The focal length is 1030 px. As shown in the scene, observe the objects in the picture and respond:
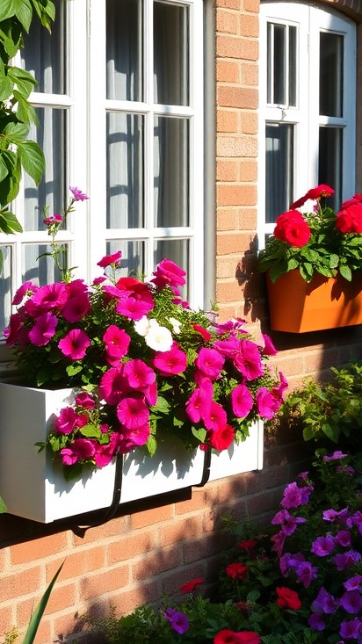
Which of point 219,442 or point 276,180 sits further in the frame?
point 276,180

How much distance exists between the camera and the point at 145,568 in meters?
3.59

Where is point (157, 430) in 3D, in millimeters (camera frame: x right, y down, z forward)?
(-71, 329, 3159)

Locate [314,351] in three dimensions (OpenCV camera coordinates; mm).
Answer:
(566, 127, 4402)

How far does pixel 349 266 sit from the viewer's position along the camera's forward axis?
4.13 m

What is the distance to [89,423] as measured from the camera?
113 inches

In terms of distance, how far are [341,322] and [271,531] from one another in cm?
90

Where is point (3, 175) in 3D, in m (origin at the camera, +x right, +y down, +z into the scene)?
(-0.43, -0.36, 2.50)

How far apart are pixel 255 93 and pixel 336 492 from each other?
1.56 m

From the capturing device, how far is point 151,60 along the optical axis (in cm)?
361

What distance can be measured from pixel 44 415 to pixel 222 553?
1.32 metres

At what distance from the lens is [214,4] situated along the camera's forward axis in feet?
12.3

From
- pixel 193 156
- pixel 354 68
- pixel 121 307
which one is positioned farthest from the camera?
pixel 354 68

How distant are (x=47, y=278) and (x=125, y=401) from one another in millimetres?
665

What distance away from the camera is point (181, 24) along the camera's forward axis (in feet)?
12.3

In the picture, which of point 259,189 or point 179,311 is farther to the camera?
point 259,189

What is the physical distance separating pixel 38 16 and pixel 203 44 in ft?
3.23

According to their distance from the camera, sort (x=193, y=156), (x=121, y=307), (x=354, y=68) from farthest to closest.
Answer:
(x=354, y=68) → (x=193, y=156) → (x=121, y=307)

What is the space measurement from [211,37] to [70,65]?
699mm

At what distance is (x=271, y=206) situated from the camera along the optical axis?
4335 mm

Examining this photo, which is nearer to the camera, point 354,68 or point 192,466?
point 192,466

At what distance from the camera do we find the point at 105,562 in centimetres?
344

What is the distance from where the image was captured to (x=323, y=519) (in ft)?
12.2
